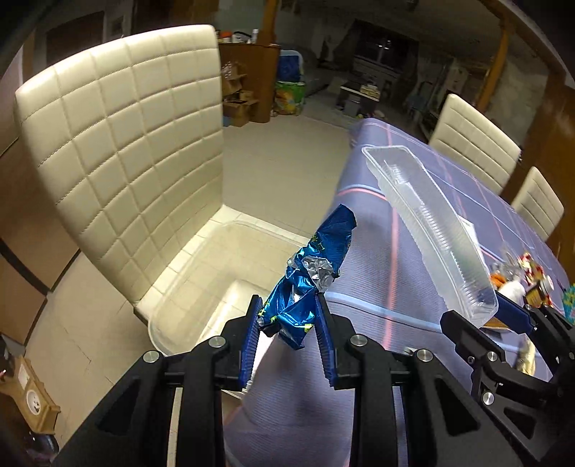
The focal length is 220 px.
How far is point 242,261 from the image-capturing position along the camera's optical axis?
47.4 centimetres

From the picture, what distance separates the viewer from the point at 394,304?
0.180m

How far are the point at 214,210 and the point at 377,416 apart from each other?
0.623 m

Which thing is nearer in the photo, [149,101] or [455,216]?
[455,216]

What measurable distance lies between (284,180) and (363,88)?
2.372 meters

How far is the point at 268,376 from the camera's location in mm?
152

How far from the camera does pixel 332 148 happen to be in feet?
6.504

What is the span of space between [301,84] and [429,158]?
93.01 inches

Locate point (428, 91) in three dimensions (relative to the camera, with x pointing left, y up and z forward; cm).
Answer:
(-334.3, 361.7, 349.8)

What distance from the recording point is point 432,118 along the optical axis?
2903mm

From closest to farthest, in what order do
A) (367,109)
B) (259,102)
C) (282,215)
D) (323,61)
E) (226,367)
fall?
(226,367), (282,215), (259,102), (367,109), (323,61)

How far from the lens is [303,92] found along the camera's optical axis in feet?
7.196

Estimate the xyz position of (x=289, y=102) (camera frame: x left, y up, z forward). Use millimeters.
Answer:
(-25, 1641, 2197)

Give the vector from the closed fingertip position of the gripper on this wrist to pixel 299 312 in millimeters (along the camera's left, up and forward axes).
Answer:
(-6, 2, -27)

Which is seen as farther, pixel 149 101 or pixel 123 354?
pixel 123 354

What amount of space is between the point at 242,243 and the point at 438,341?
0.369 metres

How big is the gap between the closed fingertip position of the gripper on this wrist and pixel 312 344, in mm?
51

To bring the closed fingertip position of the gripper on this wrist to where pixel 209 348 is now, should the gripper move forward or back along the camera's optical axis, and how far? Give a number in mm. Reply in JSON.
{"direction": "back", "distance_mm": 61}

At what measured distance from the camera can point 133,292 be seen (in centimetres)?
39.3

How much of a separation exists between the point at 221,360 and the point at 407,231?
0.828ft

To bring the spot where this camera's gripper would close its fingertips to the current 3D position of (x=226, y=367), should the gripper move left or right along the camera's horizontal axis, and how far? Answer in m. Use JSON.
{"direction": "left", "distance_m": 0.021}

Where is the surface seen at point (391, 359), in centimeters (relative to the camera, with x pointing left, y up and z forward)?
(-3.8, -4.2, 6.6)

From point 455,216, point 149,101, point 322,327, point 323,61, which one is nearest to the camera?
point 322,327

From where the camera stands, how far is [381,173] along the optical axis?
0.539 ft

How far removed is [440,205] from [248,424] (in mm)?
232

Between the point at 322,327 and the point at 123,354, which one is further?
the point at 123,354

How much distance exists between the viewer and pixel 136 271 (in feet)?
1.242
